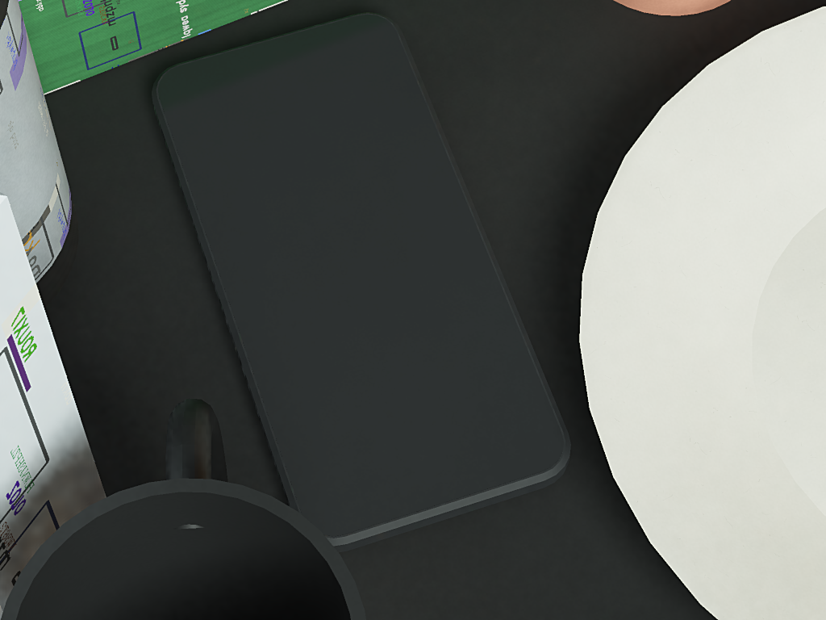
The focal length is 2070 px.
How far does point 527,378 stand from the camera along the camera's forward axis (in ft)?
1.81

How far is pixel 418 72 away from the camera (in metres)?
0.60

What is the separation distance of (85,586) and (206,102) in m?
0.19

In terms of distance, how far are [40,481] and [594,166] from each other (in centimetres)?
20.5

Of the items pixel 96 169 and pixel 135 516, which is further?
pixel 96 169

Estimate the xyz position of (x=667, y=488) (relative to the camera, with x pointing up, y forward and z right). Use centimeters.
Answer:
(-4.5, 52.5, 6.4)

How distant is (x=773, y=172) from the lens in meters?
0.58

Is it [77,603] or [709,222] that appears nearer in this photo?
[77,603]

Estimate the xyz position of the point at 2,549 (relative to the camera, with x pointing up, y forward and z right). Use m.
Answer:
(-0.053, 0.456, -0.090)

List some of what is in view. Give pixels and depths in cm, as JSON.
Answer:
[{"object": "mug", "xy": [187, 549], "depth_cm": 45.0}]

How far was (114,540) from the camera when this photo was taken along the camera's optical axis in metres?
0.43

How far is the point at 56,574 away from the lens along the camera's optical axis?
424mm

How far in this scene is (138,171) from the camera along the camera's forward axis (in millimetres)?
589

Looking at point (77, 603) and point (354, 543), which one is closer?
point (77, 603)

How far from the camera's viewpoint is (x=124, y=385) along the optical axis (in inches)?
21.98

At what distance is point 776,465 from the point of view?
0.54 metres

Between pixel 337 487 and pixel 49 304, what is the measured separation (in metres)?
0.10

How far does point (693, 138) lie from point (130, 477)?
179 mm
